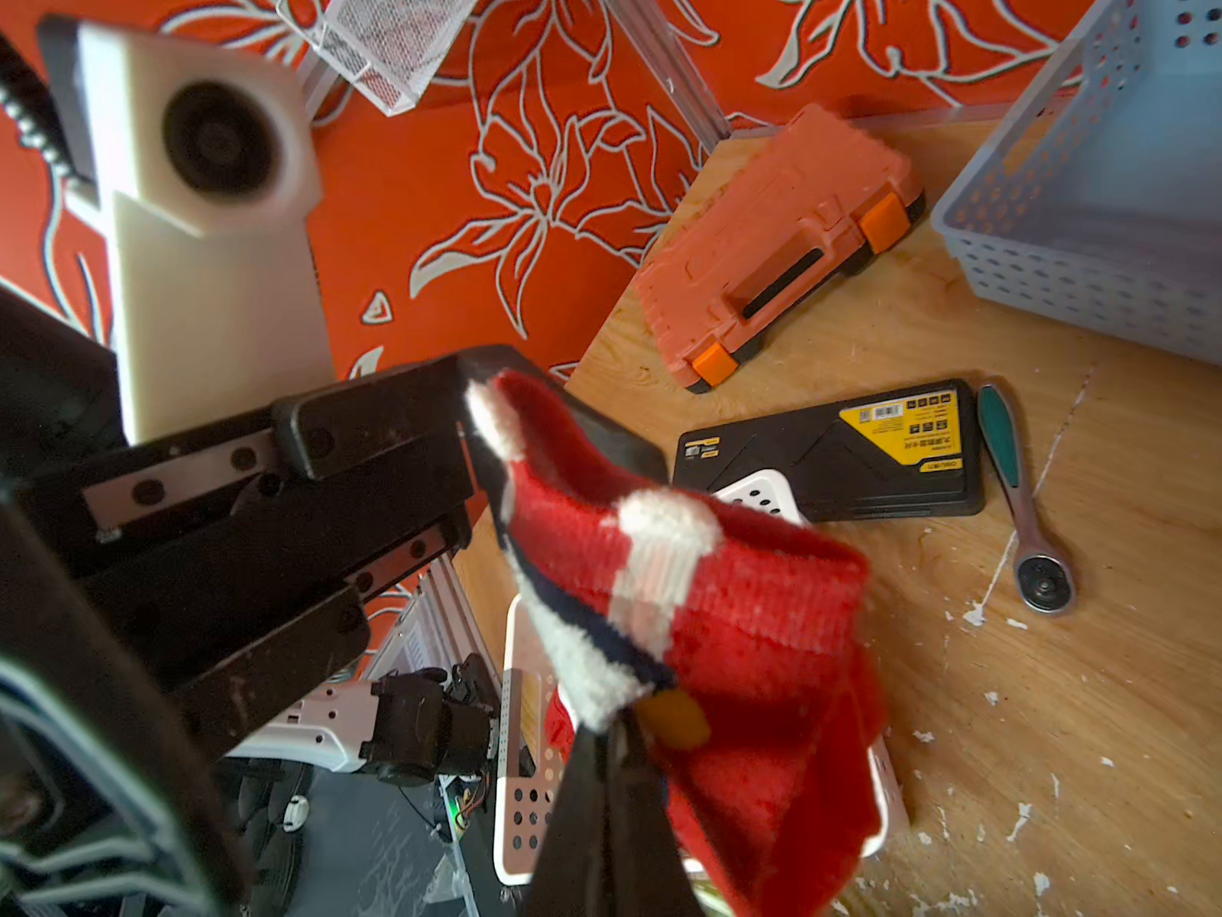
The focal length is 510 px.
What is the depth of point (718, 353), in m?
0.520
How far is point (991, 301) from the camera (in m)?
0.394
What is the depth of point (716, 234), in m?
0.568
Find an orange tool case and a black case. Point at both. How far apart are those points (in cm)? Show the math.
Orange tool case: pixel (825, 199), depth ≈ 47.6 cm
Black case: pixel (846, 479), depth ≈ 38.9 cm
Difference across the image ≈ 23.8 cm
Depth difference = 47.6 − 38.9 = 8.7 cm
Straight-line distance = √(difference across the image² + depth difference²) = √(23.8² + 8.7²) = 25.3 cm
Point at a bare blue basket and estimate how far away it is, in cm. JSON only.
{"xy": [1167, 227], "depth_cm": 33.4}
